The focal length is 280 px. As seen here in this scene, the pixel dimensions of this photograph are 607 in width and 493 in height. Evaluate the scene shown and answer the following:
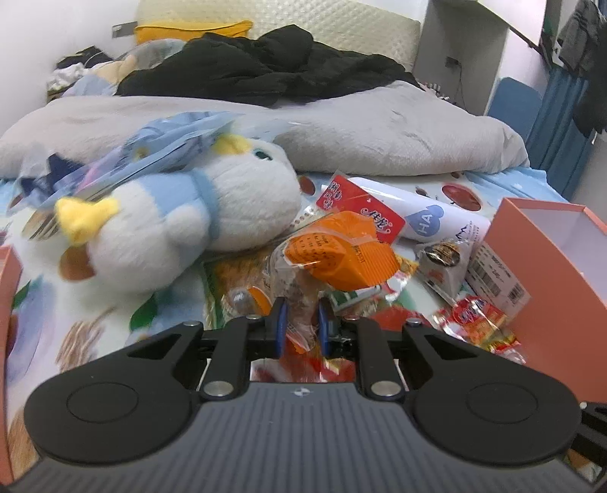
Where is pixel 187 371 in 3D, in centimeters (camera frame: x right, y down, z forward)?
(-3.5, 4.0, 7.3)

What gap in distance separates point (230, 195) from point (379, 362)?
0.197 meters

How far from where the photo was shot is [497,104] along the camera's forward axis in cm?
142.6

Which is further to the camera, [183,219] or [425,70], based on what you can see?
[425,70]

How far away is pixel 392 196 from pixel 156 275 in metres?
0.270

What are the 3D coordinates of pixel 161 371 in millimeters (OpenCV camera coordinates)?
(-37, 35, 61)

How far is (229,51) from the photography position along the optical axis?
480 millimetres

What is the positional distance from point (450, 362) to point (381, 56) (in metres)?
0.874

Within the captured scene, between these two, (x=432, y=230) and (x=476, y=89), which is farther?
(x=476, y=89)

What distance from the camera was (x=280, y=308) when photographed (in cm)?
12.0

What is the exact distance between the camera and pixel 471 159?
1.673 feet

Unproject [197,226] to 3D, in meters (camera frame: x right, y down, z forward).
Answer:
(-0.080, -0.009, 0.206)

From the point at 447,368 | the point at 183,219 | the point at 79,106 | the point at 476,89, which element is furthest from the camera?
the point at 476,89

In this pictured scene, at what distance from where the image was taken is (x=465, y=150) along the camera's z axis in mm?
498

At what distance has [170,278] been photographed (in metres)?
0.215

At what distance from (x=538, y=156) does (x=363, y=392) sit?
2.708 metres

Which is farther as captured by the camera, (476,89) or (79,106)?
(476,89)

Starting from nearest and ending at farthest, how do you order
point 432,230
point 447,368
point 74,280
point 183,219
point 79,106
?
point 447,368 < point 183,219 < point 74,280 < point 432,230 < point 79,106

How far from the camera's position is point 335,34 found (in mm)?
1425

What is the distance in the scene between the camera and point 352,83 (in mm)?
619

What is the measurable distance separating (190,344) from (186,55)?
0.594 metres

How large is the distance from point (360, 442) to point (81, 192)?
0.855 feet

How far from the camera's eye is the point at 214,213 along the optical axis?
0.232 metres
